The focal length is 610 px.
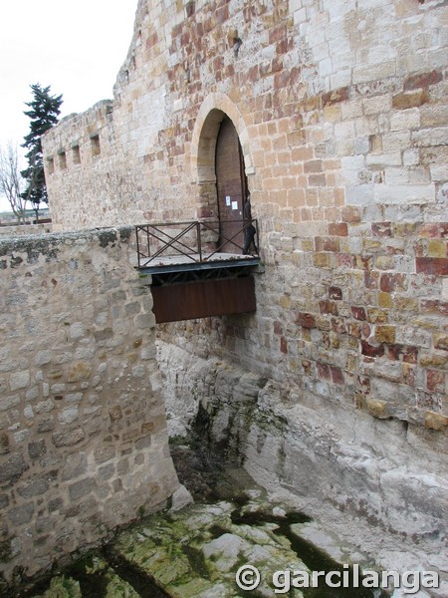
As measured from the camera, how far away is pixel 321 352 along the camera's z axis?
6.51 meters

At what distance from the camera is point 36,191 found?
101 feet

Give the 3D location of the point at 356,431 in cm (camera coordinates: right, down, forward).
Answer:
(132, 131, 609)

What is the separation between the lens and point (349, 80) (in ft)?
18.5

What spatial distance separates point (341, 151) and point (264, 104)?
1.44 m

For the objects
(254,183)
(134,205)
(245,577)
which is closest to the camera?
(245,577)

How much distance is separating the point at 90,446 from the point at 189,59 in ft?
17.9

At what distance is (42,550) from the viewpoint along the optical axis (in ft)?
17.5

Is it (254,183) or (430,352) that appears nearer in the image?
(430,352)

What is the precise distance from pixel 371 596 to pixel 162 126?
23.4 feet

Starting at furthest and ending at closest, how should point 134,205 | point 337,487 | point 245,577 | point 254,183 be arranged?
point 134,205, point 254,183, point 337,487, point 245,577

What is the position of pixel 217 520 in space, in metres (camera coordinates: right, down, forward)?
(-0.06, 2.19, 6.04)

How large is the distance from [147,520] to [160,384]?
1336 millimetres

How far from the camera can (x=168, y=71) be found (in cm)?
902

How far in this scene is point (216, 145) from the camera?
858 centimetres

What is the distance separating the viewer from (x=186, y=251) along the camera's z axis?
29.9 ft

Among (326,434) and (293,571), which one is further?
(326,434)

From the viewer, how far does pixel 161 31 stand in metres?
9.02

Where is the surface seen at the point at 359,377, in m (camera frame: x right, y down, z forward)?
(1.34, 0.77, 6.00)

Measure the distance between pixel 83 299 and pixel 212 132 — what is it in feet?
12.6

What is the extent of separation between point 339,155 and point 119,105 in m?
6.23

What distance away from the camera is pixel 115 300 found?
575 cm

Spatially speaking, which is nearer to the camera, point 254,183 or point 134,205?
point 254,183
